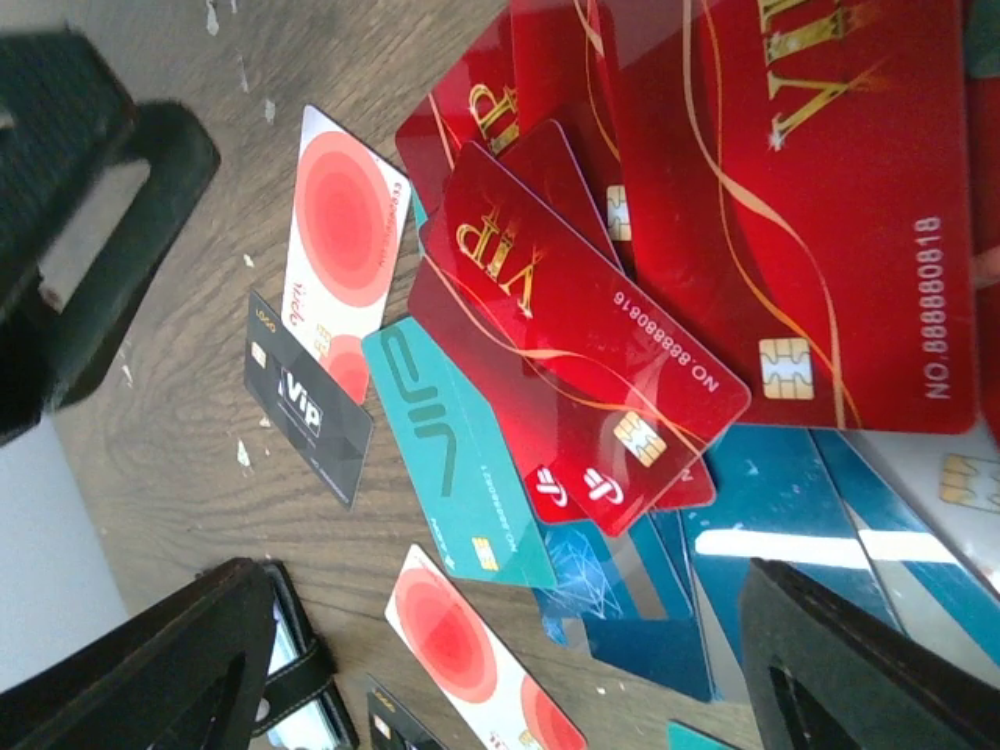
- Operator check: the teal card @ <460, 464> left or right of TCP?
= left
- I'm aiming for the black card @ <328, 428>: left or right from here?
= left
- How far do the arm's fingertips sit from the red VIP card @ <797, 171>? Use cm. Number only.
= 8.2
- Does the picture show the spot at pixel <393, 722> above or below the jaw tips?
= below
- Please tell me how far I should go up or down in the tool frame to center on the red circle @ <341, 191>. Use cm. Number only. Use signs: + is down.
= -4.3
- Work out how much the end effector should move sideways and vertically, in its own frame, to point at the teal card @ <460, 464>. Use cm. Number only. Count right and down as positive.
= [-1.4, 3.1]
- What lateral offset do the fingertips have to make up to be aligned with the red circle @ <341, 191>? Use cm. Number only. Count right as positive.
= -5.2
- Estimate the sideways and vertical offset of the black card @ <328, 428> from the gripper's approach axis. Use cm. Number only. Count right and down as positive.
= [-6.9, 4.8]
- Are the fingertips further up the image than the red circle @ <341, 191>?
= no
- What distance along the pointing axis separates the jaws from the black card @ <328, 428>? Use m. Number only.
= 0.133
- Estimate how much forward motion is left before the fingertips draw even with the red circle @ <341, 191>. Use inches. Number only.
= 4.8
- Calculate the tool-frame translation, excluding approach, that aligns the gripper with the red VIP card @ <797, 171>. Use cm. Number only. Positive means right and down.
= [4.7, -6.0]
